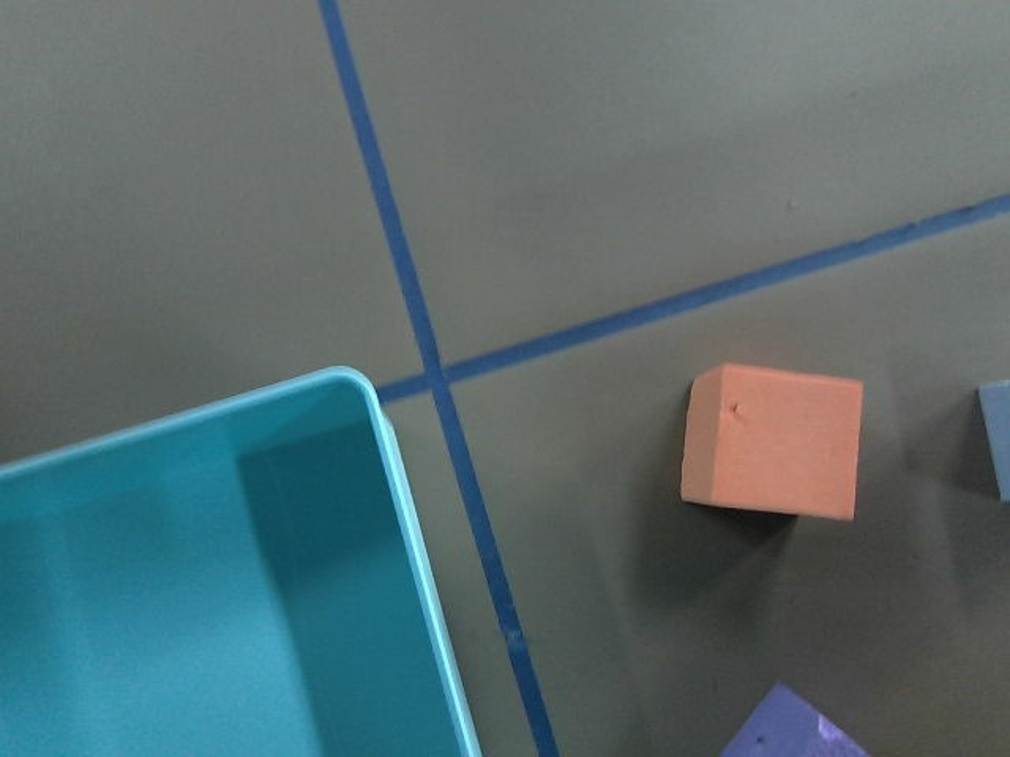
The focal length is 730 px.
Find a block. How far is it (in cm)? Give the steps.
Pixel: (774, 434)
Endpoints: (687, 431), (857, 449)
Size in pixels = sqrt((857 - 687)**2 + (449 - 431)**2) = 171 px
Physical size ~ 7.7 cm
Distance from the camera = focal length * physical size / size in pixels = 730 * 7.7 / 171 = 32.9 cm
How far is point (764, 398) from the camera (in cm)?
33.1
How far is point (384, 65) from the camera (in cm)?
40.4
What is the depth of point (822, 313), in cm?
39.2
